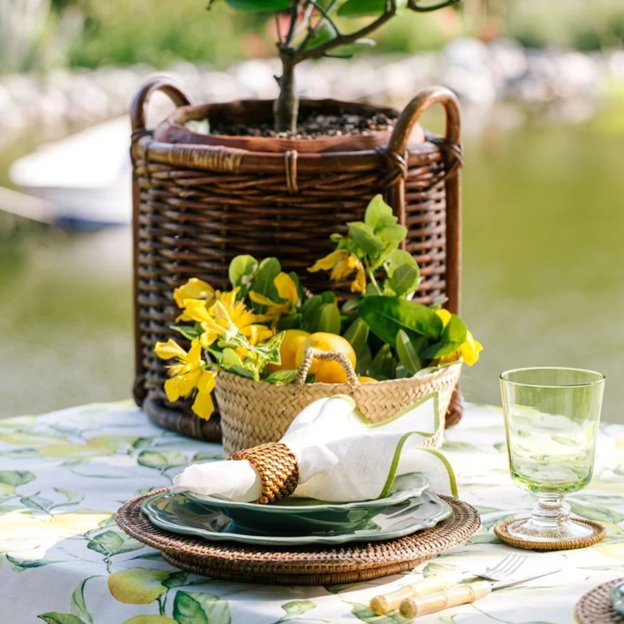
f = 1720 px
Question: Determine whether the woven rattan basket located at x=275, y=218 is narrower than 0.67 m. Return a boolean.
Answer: true

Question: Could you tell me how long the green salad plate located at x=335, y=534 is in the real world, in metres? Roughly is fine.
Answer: 0.3 m

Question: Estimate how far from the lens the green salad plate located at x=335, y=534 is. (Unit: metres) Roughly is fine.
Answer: 1.6 m

